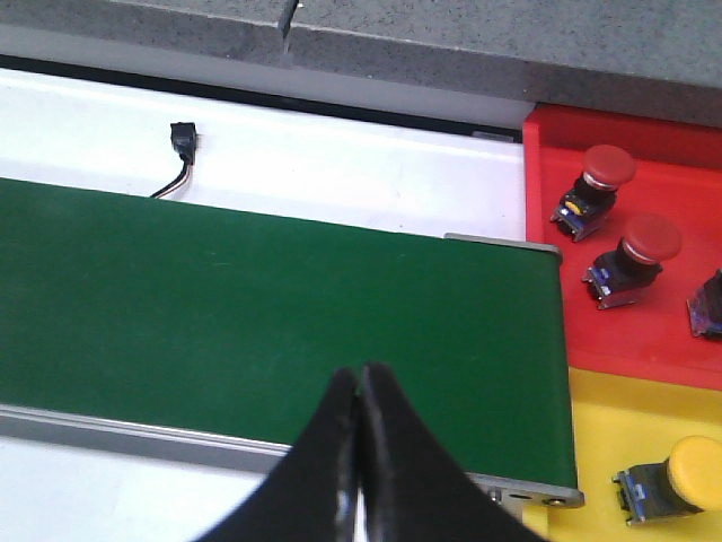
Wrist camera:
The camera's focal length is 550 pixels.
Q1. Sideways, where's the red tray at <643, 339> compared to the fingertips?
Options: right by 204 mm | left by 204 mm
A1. right by 204 mm

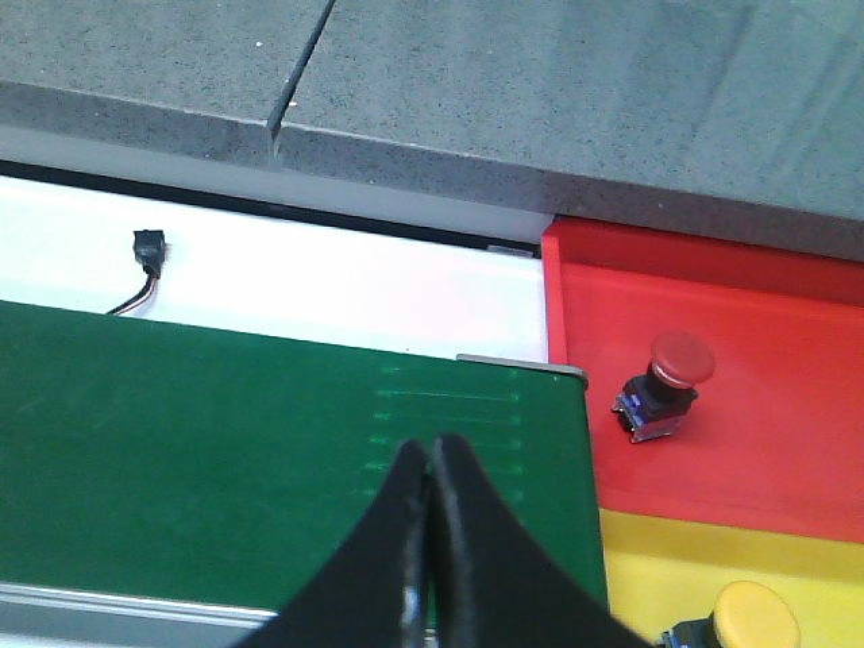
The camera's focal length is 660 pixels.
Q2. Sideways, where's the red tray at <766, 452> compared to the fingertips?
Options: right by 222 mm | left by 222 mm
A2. right by 222 mm

